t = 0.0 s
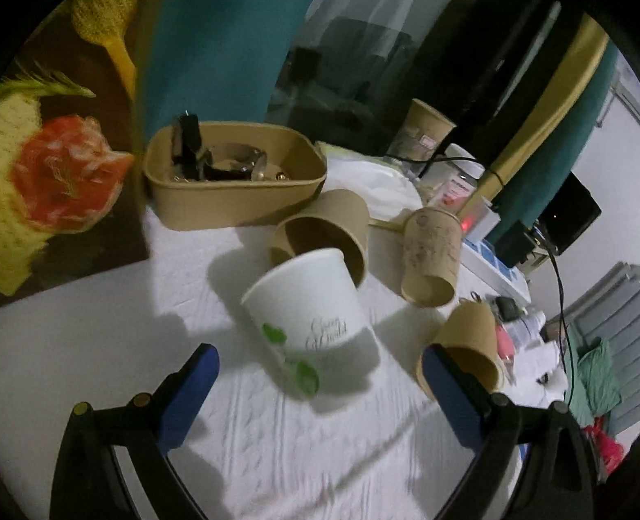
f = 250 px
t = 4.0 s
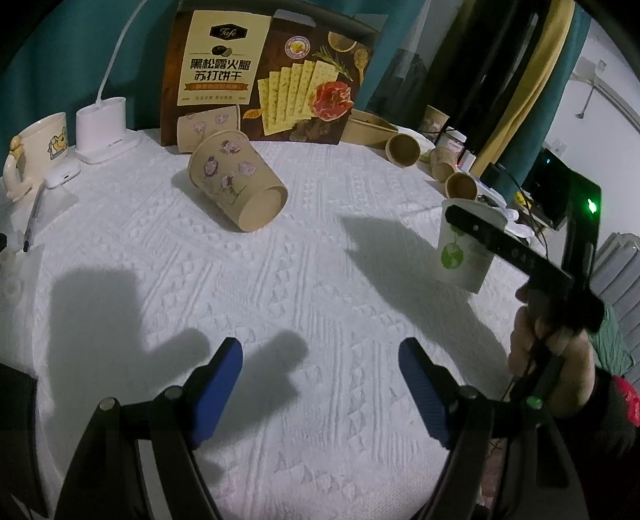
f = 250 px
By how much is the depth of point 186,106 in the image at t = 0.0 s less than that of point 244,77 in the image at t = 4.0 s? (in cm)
8.9
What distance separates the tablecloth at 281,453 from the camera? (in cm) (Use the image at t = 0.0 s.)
12.4
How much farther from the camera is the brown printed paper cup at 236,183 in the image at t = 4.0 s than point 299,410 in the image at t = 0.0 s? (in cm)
4.6
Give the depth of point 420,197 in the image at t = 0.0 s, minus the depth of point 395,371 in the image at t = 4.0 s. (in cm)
11.0
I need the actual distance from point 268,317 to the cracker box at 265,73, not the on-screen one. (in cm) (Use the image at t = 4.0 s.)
34.1
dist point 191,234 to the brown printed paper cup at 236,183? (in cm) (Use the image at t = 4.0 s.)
6.3
